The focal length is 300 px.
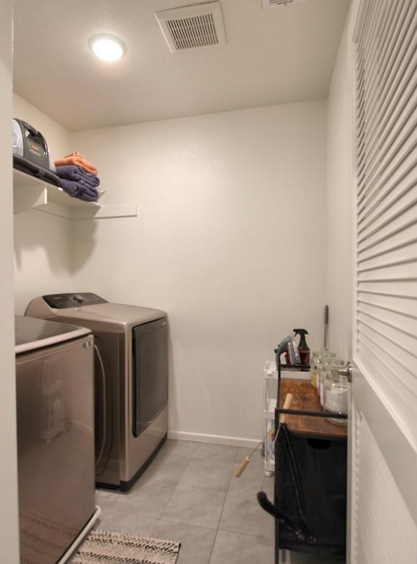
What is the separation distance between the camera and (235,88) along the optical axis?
2.04 meters

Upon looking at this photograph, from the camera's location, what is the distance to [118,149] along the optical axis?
253 cm

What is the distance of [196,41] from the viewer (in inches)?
63.1

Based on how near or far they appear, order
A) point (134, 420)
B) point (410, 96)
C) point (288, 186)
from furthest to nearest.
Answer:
point (288, 186) → point (134, 420) → point (410, 96)

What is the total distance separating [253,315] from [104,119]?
201cm

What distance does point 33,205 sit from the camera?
1.83 m

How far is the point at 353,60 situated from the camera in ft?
3.47

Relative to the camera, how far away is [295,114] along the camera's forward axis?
87.4 inches

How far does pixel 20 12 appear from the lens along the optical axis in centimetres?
139

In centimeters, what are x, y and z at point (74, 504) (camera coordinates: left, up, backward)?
(65, -107, -142)

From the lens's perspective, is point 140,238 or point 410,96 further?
point 140,238

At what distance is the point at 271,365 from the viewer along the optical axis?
2.16 meters

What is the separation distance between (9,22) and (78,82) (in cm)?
151

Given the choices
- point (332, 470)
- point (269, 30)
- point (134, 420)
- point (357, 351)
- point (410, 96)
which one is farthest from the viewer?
point (134, 420)

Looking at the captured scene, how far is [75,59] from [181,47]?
64 cm

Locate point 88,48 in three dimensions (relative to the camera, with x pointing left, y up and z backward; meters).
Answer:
(0.68, 1.32, -1.64)

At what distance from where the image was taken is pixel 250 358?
7.67 feet

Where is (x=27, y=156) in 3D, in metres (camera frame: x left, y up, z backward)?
(1.06, 0.74, -1.70)

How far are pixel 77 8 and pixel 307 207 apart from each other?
1.78 meters

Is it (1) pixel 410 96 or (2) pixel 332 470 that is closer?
(1) pixel 410 96

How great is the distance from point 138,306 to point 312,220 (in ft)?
5.03

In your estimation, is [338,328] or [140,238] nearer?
[338,328]

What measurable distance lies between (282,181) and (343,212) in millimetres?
804
